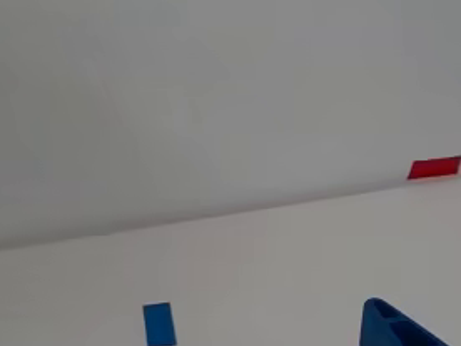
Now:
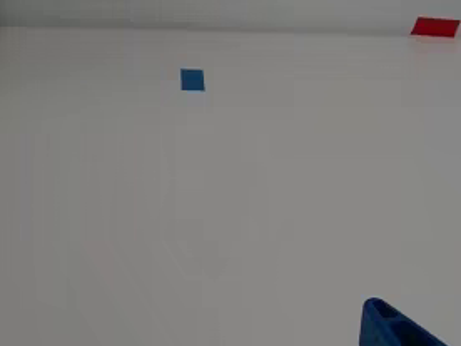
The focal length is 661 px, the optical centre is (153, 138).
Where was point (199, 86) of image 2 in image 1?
[169, 335]
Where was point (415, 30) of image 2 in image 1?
[412, 174]
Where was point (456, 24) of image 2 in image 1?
[458, 160]
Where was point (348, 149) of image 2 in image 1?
out of view
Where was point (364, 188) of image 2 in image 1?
out of view
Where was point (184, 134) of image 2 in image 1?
out of view
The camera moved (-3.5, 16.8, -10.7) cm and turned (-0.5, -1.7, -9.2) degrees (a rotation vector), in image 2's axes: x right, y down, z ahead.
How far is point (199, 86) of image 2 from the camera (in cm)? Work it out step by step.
Same point in image 1: (169, 335)
Lens distortion: small
Corrected for the turn = (169, 335) rotated by (0.5, 1.7, 9.2) degrees = (157, 330)
Shift in y = 330 - 86 = 244 px
Pixels from centre = 330 - 138 = 192 px
Depth = (focal length * move down - pixels from centre * move ahead) / shift = (661 * 16.8 - 192 * (-10.7)) / 244 = (11104.8 - (-2054.4)) / 244 = 13159.2 / 244 = 53.9 cm
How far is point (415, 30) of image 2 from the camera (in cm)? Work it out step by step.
Same point in image 1: (412, 174)
Lens distortion: small
Corrected for the turn = (412, 174) rotated by (0.5, 1.7, 9.2) degrees = (426, 212)
Shift in y = 212 - 30 = 182 px
Pixels from centre = 212 - 138 = 74 px
Depth = (focal length * move down - pixels from centre * move ahead) / shift = (661 * 16.8 - 74 * (-10.7)) / 182 = (11104.8 - (-791.8)) / 182 = 11896.6 / 182 = 65.4 cm
